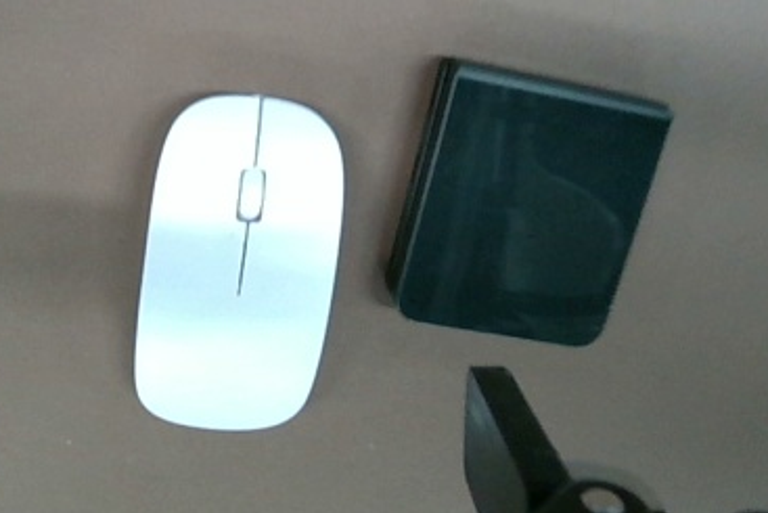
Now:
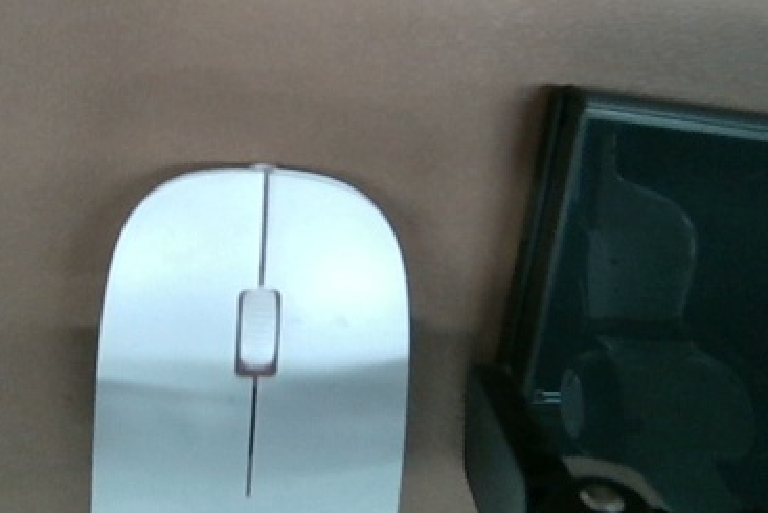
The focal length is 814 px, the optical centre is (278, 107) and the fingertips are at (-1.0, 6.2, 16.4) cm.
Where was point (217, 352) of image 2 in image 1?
[225, 207]
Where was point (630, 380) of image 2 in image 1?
[475, 243]
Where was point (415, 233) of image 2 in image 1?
[350, 143]
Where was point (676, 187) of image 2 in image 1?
[513, 124]
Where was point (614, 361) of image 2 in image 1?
[466, 230]
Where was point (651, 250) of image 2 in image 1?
[494, 162]
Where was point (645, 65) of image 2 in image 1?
[501, 47]
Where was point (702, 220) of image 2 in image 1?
[527, 145]
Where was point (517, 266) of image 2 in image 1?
[413, 170]
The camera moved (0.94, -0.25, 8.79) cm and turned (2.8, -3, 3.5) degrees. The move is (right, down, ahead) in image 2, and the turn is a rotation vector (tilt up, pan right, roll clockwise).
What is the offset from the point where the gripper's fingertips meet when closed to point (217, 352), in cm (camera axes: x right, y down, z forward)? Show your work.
Same point in image 1: (225, 207)
Lens distortion: small
With the camera's turn undone = (225, 207) rotated by (-2.8, 3, -3.5) degrees = (275, 249)
Shift in y = 249 - 352 = -103 px
Pixels from centre = 249 - 107 = 142 px
Depth = (focal length * move down - pixels from centre * move ahead) / shift = (814 * (-0.25) - 142 * 8.79) / (-103) = (-203.5 - 1248.18) / (-103) = -1451.68 / (-103) = 14.1 cm
Right of the camera = (x - centre x) * depth / focal length = (217 - 278) * 14.1 / 814 = -1.1 cm
Down from the camera = (y - centre y) * depth / focal length = (352 - 107) * 14.1 / 814 = 4.2 cm
Offset = (right, down, depth) - fingertips = (-1.1, 4.2, 14.1) - (-1.0, 6.2, 16.4) = (-0.1, -2.0, -2.3) cm
Would closing now pinch that exact spot? no
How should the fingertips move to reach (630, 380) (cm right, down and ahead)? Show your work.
Same point in image 1: (475, 243)
Lens distortion: small
With the camera's turn undone = (475, 243) rotated by (-2.8, 3, -3.5) degrees = (532, 273)
Shift in y = 273 - 380 = -107 px
Pixels from centre = 273 - 107 = 166 px
Depth = (focal length * move down - pixels from centre * move ahead) / shift = (814 * (-0.25) - 166 * 8.79) / (-107) = (-203.5 - 1459.14) / (-107) = -1662.64 / (-107) = 15.5 cm
Right of the camera = (x - centre x) * depth / focal length = (630 - 278) * 15.5 / 814 = 6.7 cm
Down from the camera = (y - centre y) * depth / focal length = (380 - 107) * 15.5 / 814 = 5.2 cm
Offset = (right, down, depth) - fingertips = (6.7, 5.2, 15.5) - (-1.0, 6.2, 16.4) = (7.7, -1.0, -0.9) cm
Would closing now pinch that exact spot? no
